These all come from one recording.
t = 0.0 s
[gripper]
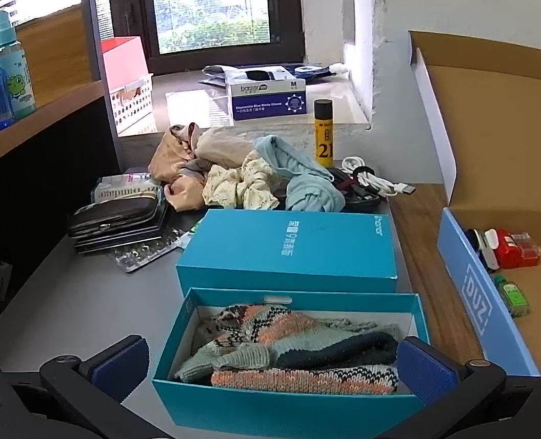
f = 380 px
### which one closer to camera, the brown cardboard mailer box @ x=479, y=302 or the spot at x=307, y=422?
That's the spot at x=307, y=422.

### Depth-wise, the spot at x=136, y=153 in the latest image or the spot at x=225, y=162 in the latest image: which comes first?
The spot at x=225, y=162 in the latest image is the nearer one.

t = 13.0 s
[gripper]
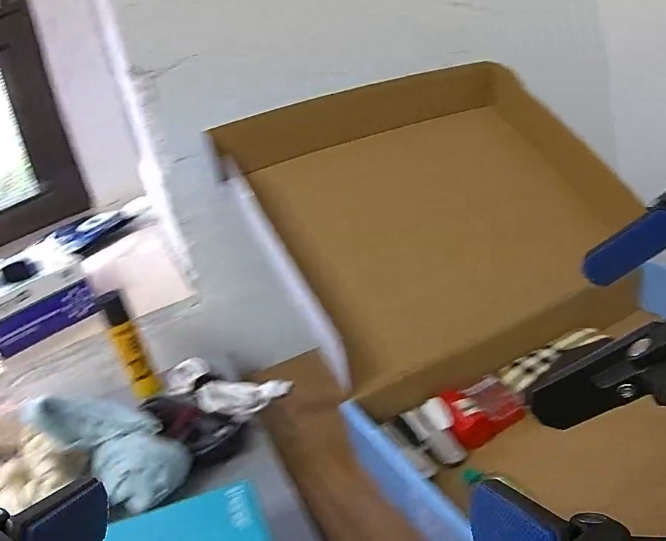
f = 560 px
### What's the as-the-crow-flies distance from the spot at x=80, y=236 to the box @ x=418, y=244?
Somewhere around 25.4 inches.

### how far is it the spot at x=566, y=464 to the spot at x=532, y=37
About 19.0 inches apart.

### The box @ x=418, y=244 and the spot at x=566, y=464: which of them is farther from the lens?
My answer is the box @ x=418, y=244.

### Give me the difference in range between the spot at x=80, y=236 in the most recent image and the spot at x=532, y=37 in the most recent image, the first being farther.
The spot at x=80, y=236 in the most recent image is farther by 11.3 inches.

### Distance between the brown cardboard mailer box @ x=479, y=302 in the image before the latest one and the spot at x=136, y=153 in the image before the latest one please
I'd say 22.2 inches.

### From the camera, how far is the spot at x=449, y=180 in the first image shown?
Depth: 15.0 inches.

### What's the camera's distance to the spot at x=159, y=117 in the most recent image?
About 18.8 inches from the camera.

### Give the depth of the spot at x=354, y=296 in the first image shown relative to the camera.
It's 9.6 inches away.

